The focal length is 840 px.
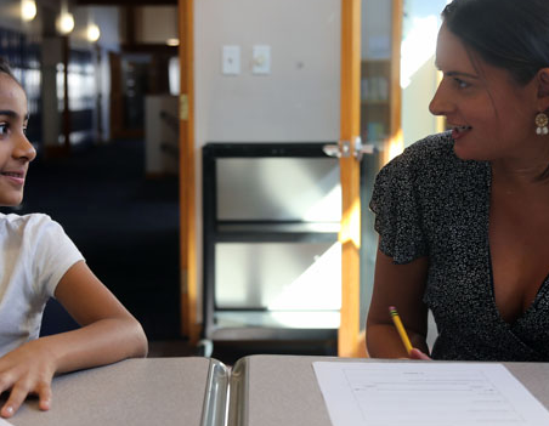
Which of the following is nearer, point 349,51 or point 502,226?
point 502,226

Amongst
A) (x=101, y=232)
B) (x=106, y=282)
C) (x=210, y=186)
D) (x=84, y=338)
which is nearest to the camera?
(x=84, y=338)

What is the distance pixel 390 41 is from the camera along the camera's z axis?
3348 millimetres

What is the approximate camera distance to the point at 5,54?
1079 centimetres

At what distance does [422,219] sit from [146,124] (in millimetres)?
9397

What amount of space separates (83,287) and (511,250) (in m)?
0.74

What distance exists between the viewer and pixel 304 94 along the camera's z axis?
3.89 metres

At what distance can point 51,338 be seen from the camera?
116 cm

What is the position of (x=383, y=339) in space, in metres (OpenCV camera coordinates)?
(0.20, 0.23, 1.53)

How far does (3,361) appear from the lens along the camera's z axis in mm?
1076

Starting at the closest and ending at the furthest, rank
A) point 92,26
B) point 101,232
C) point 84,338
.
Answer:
point 84,338, point 101,232, point 92,26

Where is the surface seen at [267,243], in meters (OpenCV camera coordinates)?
(-0.03, 0.14, 3.85)

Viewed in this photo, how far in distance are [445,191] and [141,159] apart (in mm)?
12864

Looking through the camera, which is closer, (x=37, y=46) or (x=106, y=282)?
(x=106, y=282)

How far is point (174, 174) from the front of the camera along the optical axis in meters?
11.2

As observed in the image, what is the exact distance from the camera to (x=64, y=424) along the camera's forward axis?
3.15 ft

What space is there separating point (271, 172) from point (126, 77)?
671 inches

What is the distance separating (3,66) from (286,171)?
7.83 feet

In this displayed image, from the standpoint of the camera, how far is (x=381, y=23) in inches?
130

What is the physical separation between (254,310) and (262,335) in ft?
0.71

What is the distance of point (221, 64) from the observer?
386 cm

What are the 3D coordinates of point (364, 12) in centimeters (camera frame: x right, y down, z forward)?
(34, -75, 317)
